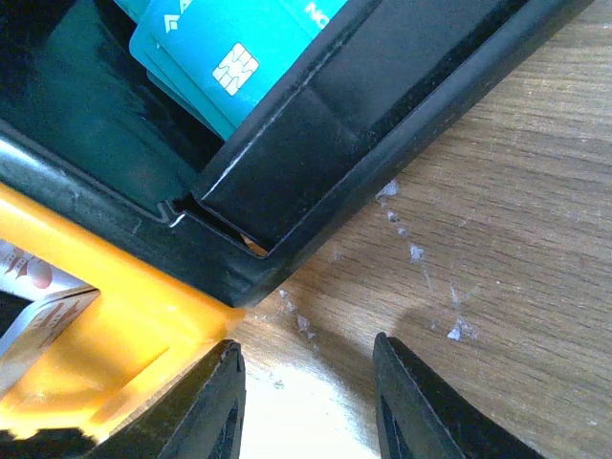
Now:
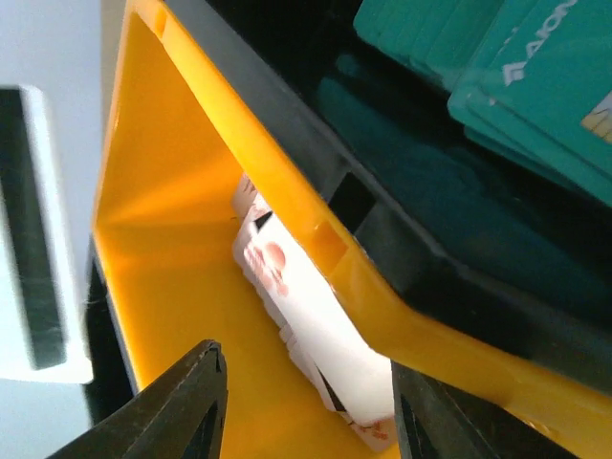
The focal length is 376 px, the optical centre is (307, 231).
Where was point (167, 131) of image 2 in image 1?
out of view
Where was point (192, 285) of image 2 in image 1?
out of view
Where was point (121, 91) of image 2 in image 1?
out of view
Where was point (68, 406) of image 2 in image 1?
out of view
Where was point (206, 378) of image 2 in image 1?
on the gripper
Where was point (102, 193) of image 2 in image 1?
out of view
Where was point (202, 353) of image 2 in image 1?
on the gripper
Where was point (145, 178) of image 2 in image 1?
out of view
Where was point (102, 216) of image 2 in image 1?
out of view
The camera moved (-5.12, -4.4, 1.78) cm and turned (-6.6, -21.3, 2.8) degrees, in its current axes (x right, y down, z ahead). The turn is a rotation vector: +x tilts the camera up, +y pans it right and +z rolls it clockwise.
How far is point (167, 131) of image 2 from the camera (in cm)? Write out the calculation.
Match in image 1: out of view, so can't triangulate
Depth by eye ≈ 15.5 cm
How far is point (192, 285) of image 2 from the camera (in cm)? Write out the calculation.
Match in image 1: out of view, so can't triangulate
Depth by eye ≈ 17.8 cm
